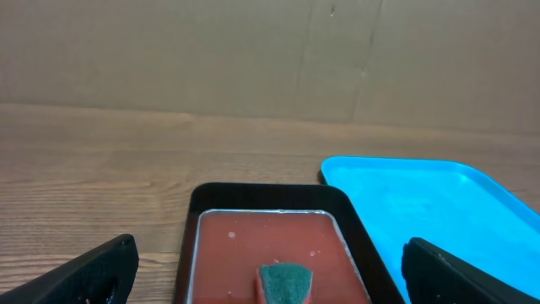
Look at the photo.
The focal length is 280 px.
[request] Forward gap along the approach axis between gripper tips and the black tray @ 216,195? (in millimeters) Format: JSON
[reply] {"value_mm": 206}
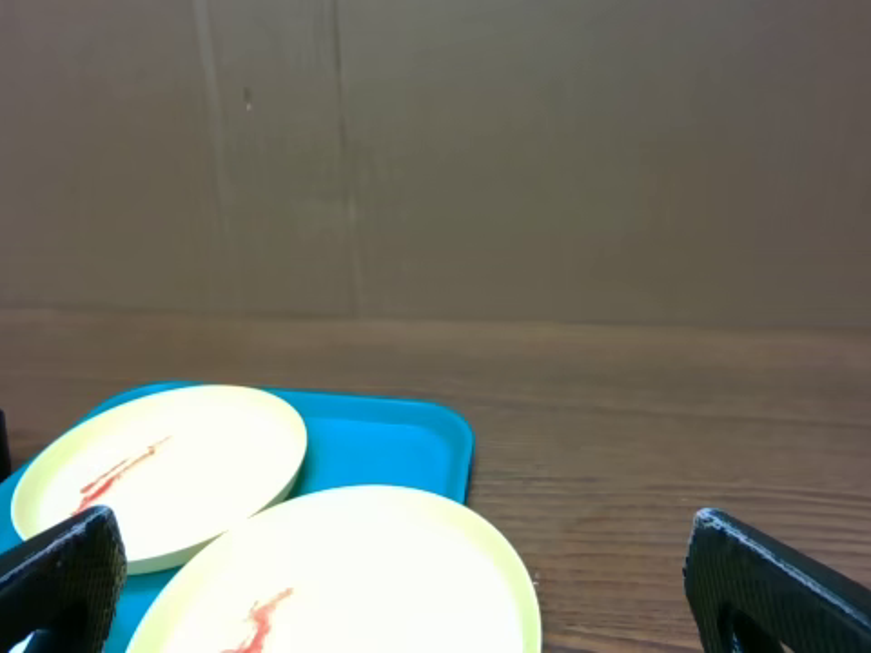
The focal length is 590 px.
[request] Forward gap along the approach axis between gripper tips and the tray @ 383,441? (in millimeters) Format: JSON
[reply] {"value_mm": 281}
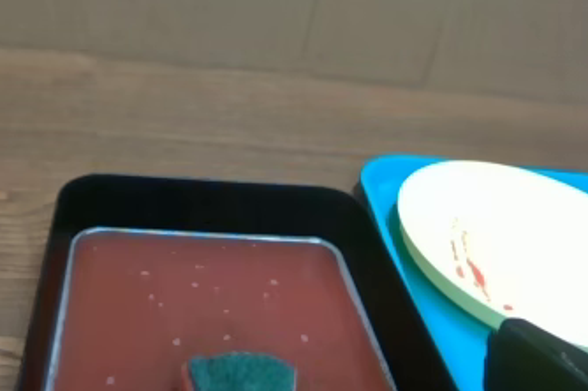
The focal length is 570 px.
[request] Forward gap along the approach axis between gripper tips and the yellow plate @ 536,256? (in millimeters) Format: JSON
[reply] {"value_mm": 251}
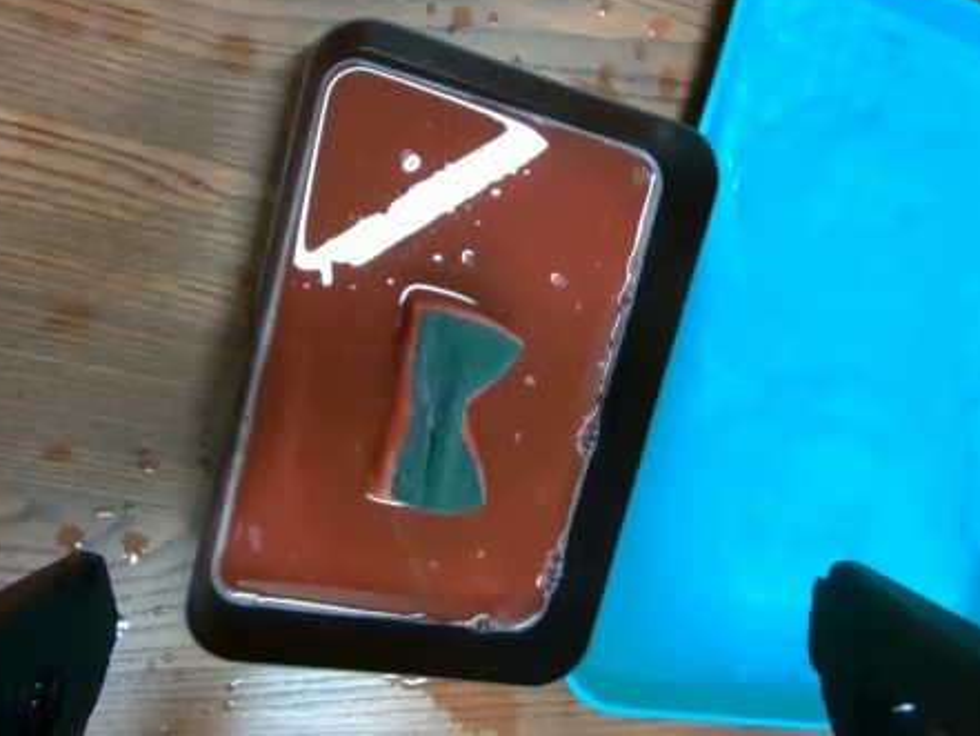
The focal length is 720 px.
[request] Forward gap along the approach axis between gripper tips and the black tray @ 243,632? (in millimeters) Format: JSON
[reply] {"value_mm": 166}
